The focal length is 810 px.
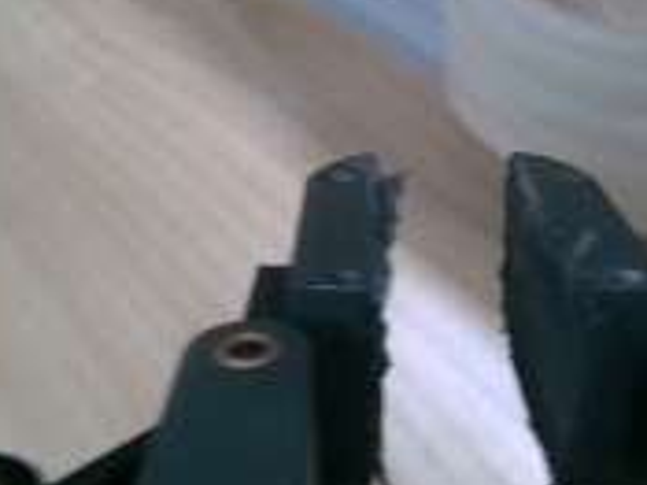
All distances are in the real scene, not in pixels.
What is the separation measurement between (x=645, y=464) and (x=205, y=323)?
12.7 cm

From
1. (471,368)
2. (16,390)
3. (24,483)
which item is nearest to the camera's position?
(24,483)

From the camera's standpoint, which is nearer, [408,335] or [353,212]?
[353,212]

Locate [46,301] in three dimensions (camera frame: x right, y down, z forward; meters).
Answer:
(-0.067, 0.014, 0.203)

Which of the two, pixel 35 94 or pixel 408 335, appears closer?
pixel 408 335

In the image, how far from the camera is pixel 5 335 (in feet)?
0.659

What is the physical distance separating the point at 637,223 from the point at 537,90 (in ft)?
0.118

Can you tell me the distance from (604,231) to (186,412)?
0.046 metres

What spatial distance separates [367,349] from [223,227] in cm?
13.0

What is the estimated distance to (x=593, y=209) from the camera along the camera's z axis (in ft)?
0.288

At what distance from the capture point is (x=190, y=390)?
0.226 ft

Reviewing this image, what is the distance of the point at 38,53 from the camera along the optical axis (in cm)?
24.7

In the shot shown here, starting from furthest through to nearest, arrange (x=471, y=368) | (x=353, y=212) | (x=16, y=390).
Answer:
1. (x=16, y=390)
2. (x=471, y=368)
3. (x=353, y=212)

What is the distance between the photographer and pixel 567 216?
0.286 feet

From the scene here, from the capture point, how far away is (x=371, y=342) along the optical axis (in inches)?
3.03

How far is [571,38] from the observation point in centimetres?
12.8

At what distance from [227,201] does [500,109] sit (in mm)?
82

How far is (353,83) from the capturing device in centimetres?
21.6

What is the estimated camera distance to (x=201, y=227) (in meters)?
0.204

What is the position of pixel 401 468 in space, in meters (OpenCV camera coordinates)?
(0.016, 0.045, 0.166)

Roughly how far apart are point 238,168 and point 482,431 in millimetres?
91

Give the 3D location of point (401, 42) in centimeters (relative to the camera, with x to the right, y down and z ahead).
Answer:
(2.1, -5.4, 21.2)

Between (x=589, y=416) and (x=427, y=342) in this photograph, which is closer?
(x=589, y=416)
